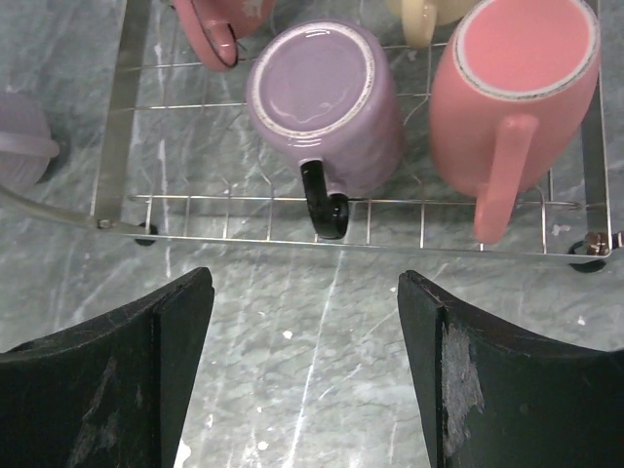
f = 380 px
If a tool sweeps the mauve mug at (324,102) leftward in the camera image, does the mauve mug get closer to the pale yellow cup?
No
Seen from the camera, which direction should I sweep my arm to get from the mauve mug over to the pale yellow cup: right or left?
Right
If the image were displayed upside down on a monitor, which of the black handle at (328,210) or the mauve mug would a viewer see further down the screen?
The mauve mug
